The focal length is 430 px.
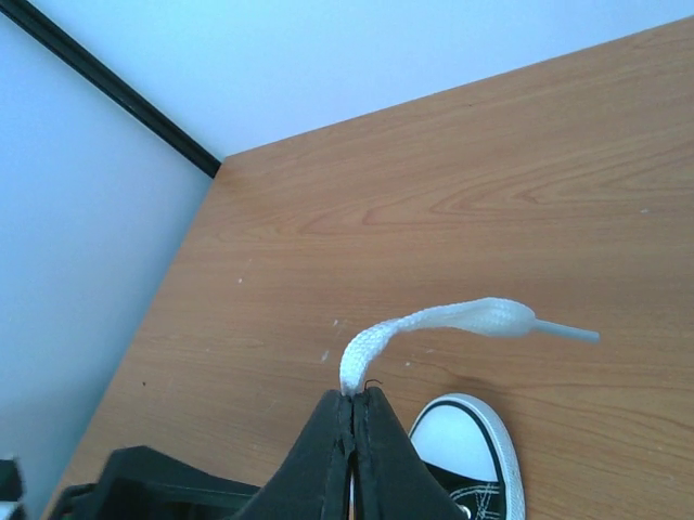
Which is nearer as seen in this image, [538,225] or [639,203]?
[639,203]

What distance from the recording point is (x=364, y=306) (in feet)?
1.517

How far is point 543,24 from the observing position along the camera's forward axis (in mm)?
463

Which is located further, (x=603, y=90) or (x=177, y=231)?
(x=177, y=231)

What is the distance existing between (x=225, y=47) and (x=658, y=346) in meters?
0.633

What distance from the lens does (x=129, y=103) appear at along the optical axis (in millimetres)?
756

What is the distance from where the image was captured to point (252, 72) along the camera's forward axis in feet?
2.121

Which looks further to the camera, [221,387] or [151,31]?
[151,31]

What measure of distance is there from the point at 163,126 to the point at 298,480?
2.857 feet

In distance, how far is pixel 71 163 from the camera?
0.696 metres

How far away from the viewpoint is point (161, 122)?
80.0cm

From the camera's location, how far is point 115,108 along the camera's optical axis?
75.5cm

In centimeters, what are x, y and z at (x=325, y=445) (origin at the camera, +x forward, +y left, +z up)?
(6.8, 0.4, -3.0)

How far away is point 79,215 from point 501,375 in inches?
27.44

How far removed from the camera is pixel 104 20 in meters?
0.632

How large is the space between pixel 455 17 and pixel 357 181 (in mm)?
227

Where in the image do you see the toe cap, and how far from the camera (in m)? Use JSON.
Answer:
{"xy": [465, 437], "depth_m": 0.299}

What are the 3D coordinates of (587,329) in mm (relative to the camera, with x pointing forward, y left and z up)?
(325, -185, -54)
